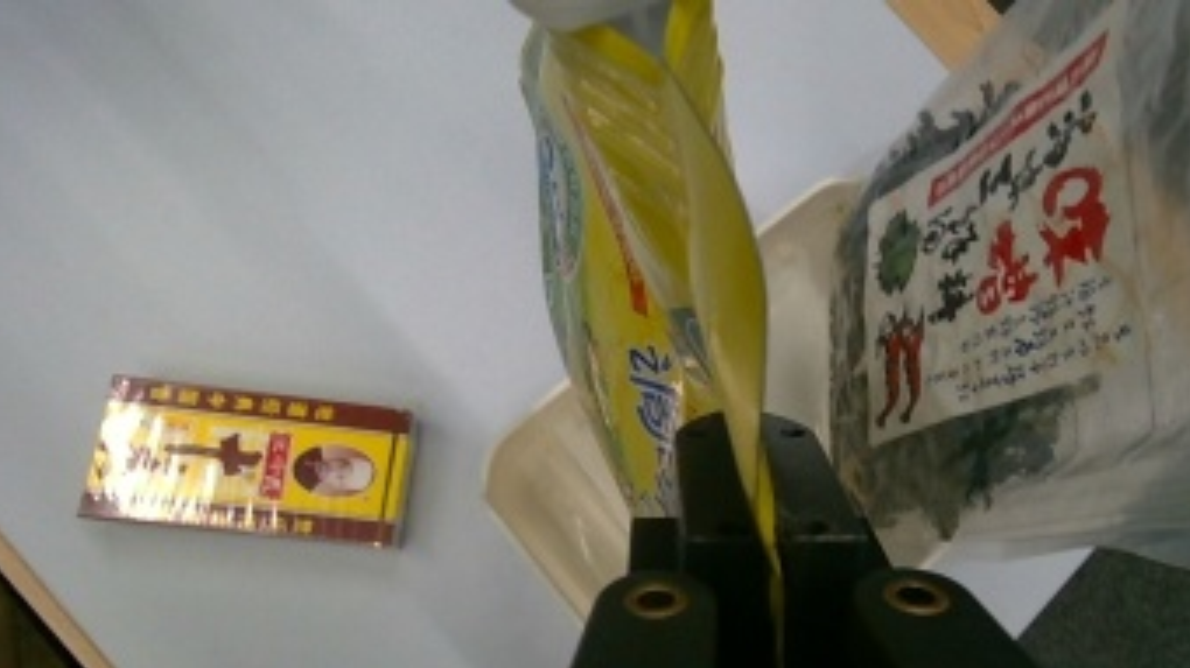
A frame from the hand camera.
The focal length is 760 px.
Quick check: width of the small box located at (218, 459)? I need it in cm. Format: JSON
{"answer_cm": 5.7}

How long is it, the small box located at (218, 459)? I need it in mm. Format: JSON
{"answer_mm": 121}

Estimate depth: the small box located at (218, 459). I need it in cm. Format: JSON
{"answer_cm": 30.8}

